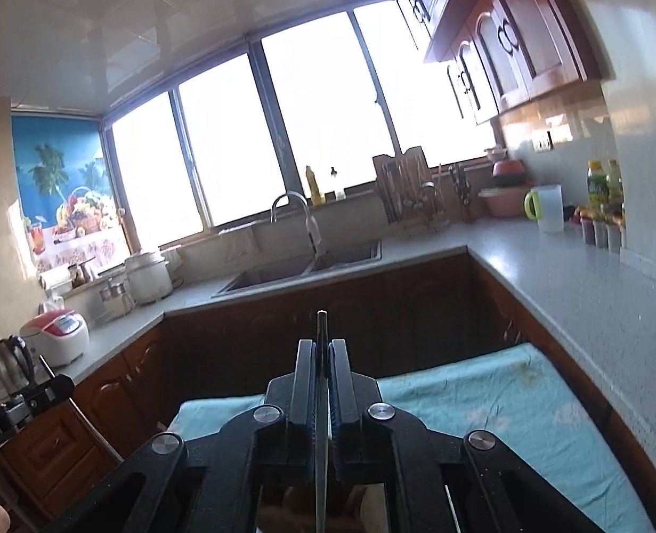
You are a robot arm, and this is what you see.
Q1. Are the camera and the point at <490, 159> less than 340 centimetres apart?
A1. yes

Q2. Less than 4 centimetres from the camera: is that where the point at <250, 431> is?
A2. no

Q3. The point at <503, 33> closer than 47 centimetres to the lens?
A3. no

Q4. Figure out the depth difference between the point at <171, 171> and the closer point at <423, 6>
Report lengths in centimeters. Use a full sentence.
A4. The depth of the point at <171, 171> minus the depth of the point at <423, 6> comes out to 100.9 centimetres.

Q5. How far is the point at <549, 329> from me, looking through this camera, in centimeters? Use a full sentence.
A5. From the lens, the point at <549, 329> is about 53.0 centimetres away.

